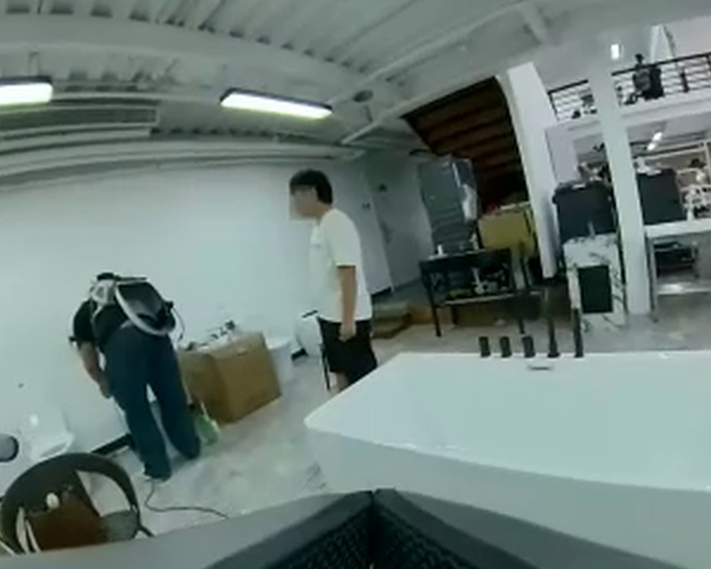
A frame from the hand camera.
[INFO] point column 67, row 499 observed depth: 1.16 meters
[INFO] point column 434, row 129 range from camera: 5.39 meters
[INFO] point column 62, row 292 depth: 3.17 meters
